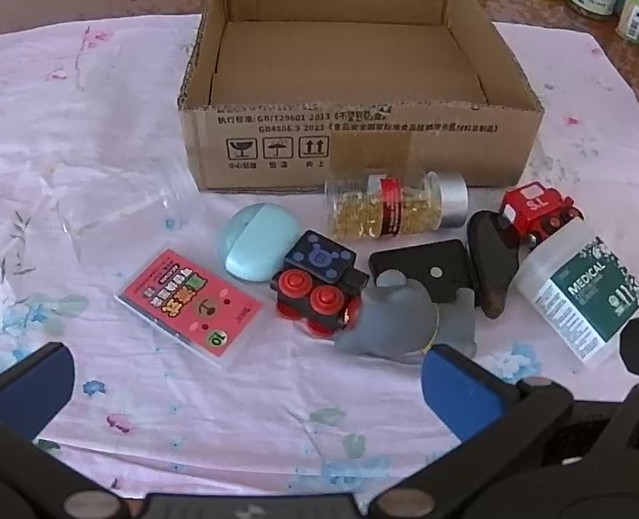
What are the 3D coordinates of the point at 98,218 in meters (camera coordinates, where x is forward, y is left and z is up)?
(0.356, 0.157, 0.028)

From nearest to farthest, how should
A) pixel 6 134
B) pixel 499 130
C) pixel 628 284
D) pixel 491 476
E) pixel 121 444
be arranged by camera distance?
pixel 491 476 < pixel 121 444 < pixel 628 284 < pixel 499 130 < pixel 6 134

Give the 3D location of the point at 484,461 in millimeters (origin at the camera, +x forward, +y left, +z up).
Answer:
(73, -25, -30)

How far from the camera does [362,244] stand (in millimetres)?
360

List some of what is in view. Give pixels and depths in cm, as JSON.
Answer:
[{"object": "box", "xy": [363, 142], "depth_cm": 35.1}]

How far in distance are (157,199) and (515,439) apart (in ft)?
1.107

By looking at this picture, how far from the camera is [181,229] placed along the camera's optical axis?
0.358 meters

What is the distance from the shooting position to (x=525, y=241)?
0.358m

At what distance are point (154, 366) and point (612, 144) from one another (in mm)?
436

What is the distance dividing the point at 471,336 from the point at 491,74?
0.250 metres

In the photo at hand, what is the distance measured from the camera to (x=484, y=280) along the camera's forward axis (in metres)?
0.323

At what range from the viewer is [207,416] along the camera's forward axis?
0.281 m

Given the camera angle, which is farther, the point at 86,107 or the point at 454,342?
the point at 86,107

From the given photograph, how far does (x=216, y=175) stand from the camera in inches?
14.40

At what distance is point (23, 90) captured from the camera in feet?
1.463

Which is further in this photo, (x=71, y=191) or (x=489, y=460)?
(x=71, y=191)

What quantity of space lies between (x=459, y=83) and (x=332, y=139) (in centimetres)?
17.9

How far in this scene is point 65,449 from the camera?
258 mm
